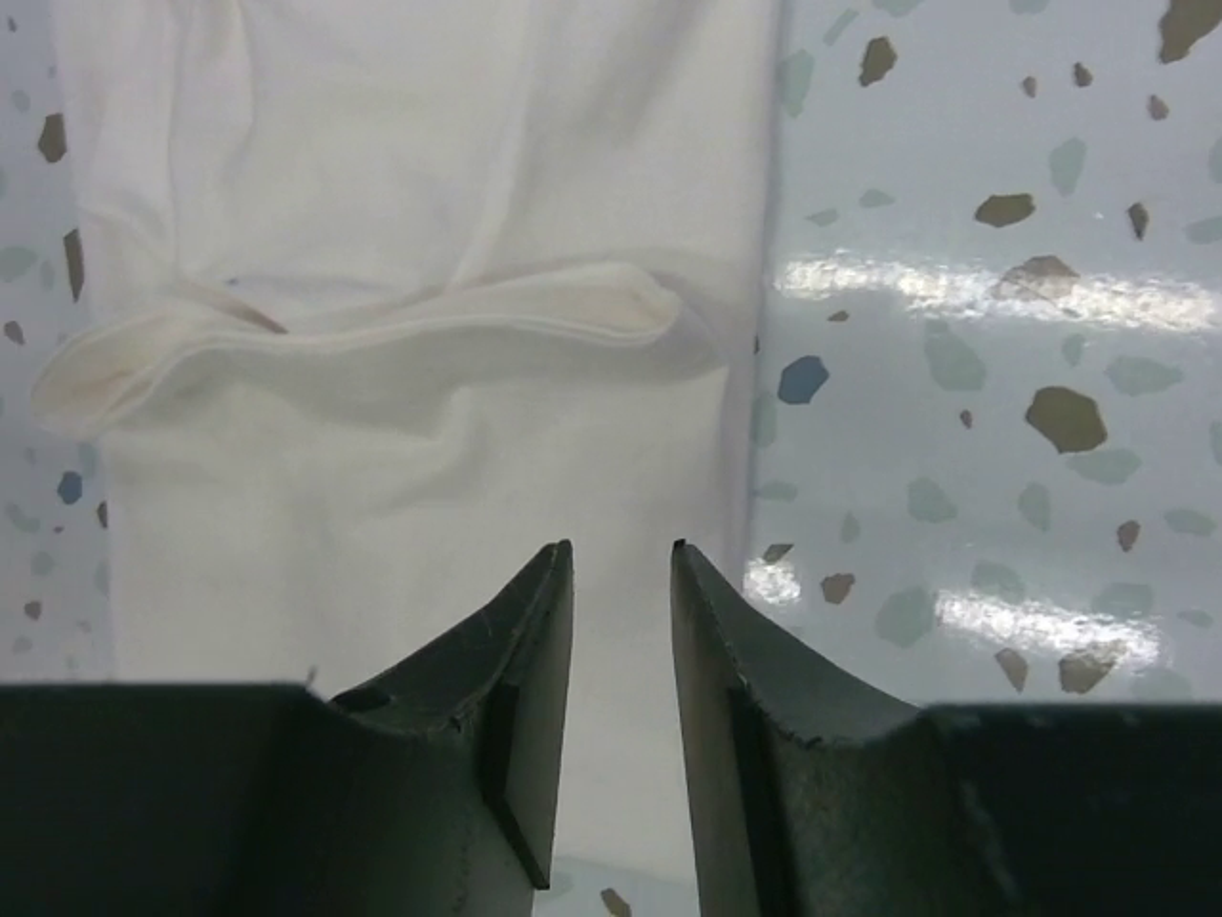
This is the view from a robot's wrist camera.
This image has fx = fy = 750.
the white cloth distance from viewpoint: 24.9 cm
